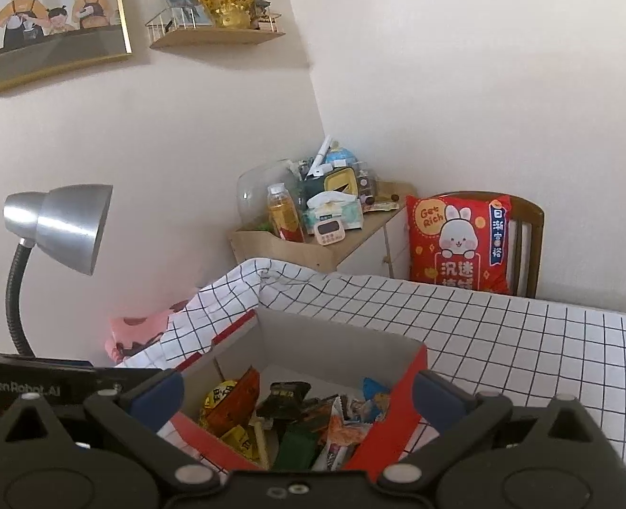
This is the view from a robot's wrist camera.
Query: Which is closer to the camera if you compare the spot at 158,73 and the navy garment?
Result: The camera can't see the navy garment from here.
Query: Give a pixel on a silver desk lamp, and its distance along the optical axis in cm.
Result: 61,225, 38.6 centimeters
